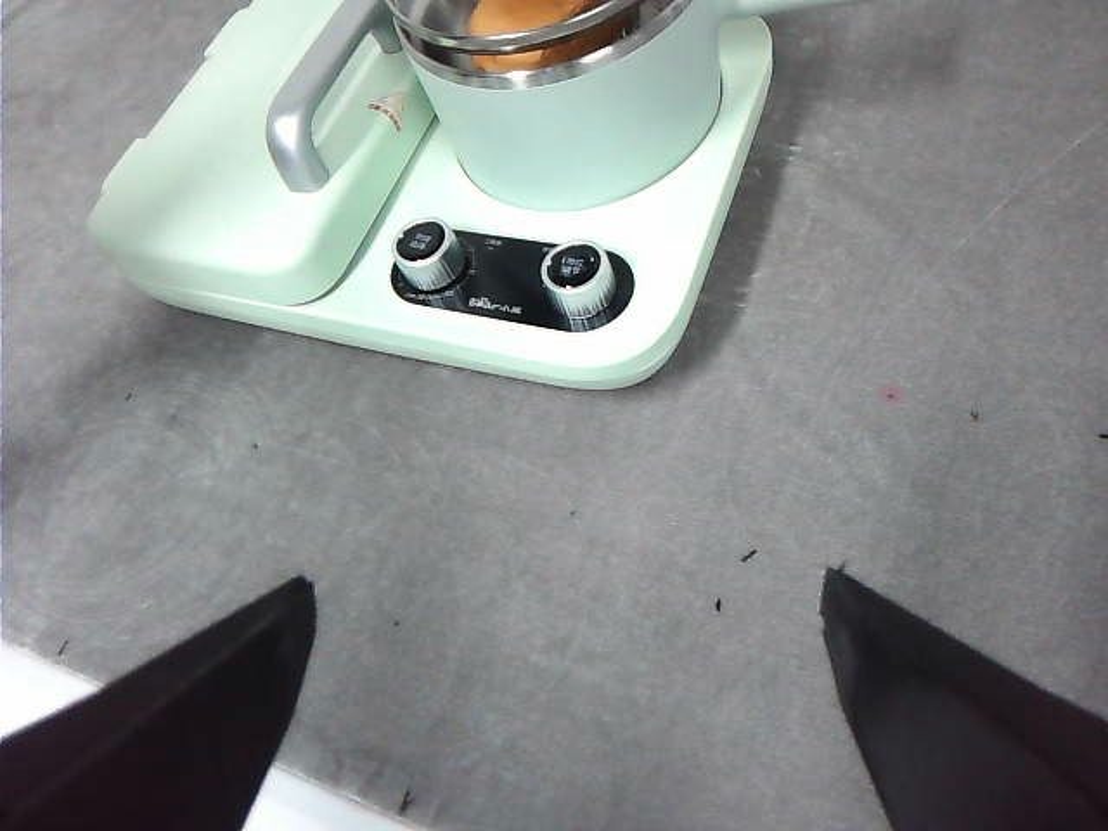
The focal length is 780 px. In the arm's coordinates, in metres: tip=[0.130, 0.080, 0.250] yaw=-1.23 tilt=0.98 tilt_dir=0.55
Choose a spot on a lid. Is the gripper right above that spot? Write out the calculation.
Lid: at (251, 194)
Spot straight below the gripper: (739, 795)
Offset right in the picture ≈ -0.216 m
Offset up in the picture ≈ 0.287 m
Picture right, in the arm's axes = (cos(yaw), sin(yaw)) = (cos(-1.23), sin(-1.23)) = (0.334, -0.942)
Picture up, in the arm's axes = (-sin(yaw), cos(yaw)) = (0.942, 0.334)
Move = offset right * picture right + offset up * picture up = -0.216 * (0.334, -0.942) + 0.287 * (0.942, 0.334) = (0.198, 0.299) m
New position = tip + move = (0.130, 0.080) + (0.198, 0.299) = (0.328, 0.379) m
Length of the move = sqrt(0.198^2 + 0.299^2) = 0.359 m
Lined up (within 0.02 m)? 0.359 >= 0.02, so no
